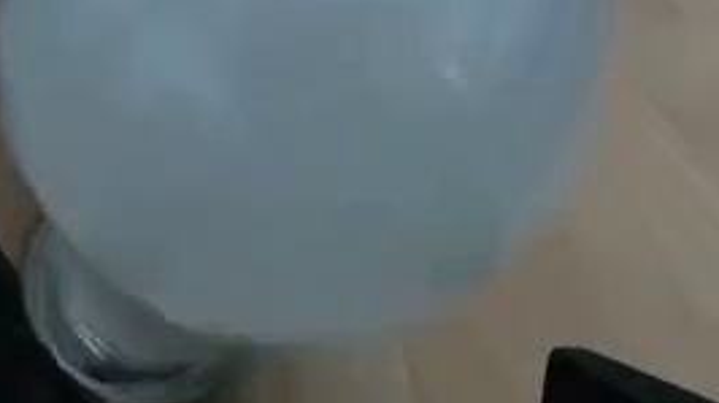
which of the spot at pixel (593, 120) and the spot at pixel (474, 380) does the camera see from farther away the spot at pixel (593, 120)
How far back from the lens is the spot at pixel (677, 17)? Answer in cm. 27.4 centimeters
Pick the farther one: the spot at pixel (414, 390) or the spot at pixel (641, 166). the spot at pixel (641, 166)
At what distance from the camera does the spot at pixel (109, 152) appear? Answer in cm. 8.7 centimeters
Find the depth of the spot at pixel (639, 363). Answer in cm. 22.2 centimeters
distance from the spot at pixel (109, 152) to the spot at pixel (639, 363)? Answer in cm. 16.9 centimeters
